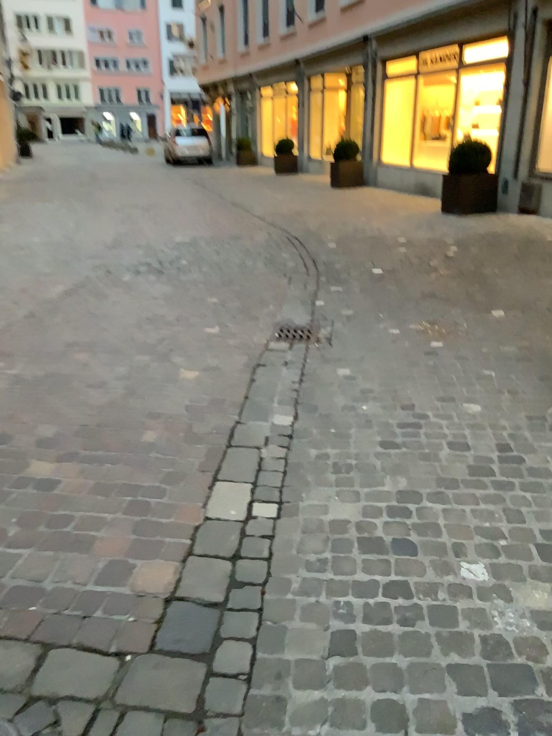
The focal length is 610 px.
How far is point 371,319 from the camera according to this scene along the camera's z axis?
4395 mm

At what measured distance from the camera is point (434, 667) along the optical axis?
1.49 m

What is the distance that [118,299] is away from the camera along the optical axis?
4.70m

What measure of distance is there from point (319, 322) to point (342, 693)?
3.08 metres

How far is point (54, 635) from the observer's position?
64.1 inches

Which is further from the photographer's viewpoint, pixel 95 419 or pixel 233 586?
pixel 95 419

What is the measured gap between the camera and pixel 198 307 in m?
4.60

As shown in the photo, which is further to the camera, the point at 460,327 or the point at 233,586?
the point at 460,327

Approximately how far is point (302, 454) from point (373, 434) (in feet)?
1.24

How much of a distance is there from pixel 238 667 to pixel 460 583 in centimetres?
70

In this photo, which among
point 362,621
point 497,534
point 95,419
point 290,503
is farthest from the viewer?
point 95,419

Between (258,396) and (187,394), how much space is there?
38cm

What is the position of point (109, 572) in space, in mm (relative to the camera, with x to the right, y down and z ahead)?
(-507, 650, 1856)

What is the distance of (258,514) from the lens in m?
2.19

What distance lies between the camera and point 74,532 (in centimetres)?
205

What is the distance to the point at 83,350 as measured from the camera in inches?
149

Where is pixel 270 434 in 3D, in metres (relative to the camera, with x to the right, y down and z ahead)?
(-0.02, 0.34, 2.79)

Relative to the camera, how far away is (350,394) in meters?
3.20

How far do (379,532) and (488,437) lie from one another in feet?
3.03

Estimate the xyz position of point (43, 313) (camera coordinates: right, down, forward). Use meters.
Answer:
(-1.67, -0.34, 4.38)

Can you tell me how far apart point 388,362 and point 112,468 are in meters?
1.83

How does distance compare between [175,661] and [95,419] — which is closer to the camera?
[175,661]

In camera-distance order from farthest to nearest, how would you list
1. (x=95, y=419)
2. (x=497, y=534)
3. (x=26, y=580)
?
(x=95, y=419) → (x=497, y=534) → (x=26, y=580)
